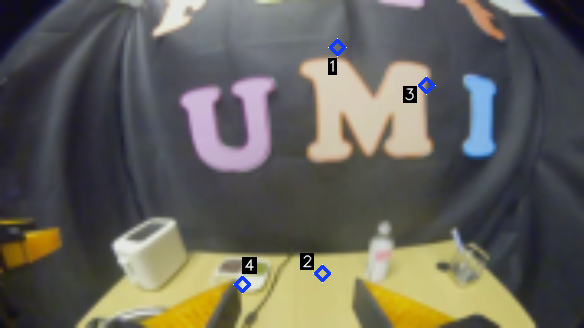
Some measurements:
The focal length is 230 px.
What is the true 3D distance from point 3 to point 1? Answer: ~282 mm
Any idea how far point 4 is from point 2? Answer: ~227 mm
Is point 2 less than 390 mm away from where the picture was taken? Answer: no
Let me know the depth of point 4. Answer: ~490 mm
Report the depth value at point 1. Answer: ~545 mm
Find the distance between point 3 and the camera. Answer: ~538 mm
